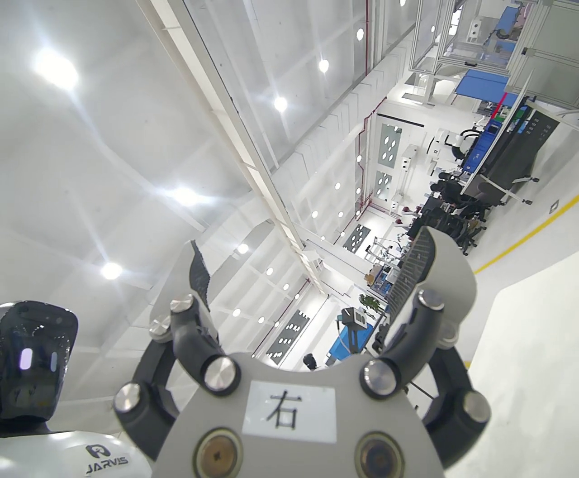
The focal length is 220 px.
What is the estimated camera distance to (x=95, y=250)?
2.814 metres

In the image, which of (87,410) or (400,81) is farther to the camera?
(400,81)

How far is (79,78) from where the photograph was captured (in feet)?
6.790

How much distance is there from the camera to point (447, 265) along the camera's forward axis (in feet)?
0.270

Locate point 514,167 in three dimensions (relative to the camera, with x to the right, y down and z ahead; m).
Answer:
(2.715, -0.734, 2.505)

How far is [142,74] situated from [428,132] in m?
6.123

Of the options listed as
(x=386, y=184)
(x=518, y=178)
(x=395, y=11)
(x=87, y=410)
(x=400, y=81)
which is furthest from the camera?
(x=386, y=184)

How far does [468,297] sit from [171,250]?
4181 mm

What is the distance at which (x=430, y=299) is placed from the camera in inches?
2.96

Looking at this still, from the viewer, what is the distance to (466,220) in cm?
419.3

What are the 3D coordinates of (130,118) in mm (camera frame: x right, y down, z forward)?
(-2031, -1363, 2560)

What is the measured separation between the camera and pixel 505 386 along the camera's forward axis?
14.65 inches

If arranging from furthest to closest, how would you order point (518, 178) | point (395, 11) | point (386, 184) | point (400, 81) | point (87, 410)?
point (386, 184) > point (400, 81) > point (395, 11) > point (87, 410) > point (518, 178)

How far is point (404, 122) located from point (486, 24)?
133.86 inches

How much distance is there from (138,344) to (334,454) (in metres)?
4.859

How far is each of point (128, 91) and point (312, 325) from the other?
6803mm

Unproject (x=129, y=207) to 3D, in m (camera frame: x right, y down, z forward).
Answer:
(-2.303, -0.291, 2.937)

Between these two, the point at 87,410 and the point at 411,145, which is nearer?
the point at 87,410

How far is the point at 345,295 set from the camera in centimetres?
667.1

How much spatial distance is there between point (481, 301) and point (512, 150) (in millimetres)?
1807

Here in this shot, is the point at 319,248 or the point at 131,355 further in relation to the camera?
the point at 319,248

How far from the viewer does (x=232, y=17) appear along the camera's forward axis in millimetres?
2881

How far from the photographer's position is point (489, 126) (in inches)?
90.88
